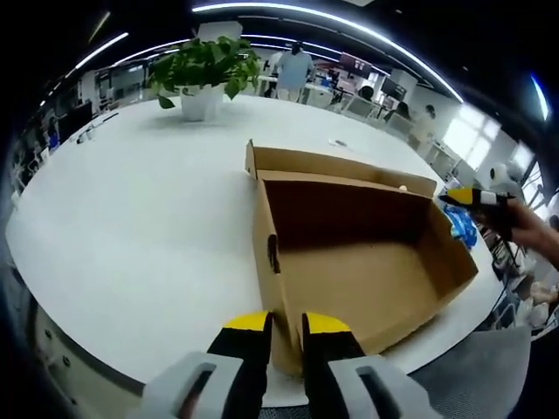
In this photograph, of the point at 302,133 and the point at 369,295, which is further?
the point at 302,133

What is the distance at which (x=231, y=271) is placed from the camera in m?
0.194

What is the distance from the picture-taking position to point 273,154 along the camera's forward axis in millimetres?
295

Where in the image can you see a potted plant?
[203,74]

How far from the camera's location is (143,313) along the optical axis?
0.133 m

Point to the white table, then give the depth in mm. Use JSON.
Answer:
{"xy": [131, 192], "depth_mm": 231}

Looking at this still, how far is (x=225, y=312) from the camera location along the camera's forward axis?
16.3 centimetres

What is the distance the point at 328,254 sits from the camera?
215 millimetres

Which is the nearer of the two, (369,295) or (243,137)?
(369,295)

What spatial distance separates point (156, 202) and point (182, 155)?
147 millimetres

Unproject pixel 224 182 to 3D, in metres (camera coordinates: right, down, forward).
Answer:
(-0.104, -0.074, 0.289)

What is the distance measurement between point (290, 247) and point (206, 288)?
105mm

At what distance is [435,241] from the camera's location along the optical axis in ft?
0.715

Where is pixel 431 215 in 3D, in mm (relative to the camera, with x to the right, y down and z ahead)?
(225, -19, 224)

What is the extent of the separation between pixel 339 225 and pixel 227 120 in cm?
50.0

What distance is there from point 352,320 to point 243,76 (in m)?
0.634

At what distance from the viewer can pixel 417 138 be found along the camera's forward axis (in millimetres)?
2528

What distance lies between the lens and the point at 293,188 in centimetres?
17.4

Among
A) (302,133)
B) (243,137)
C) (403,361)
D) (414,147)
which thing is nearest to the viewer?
(403,361)
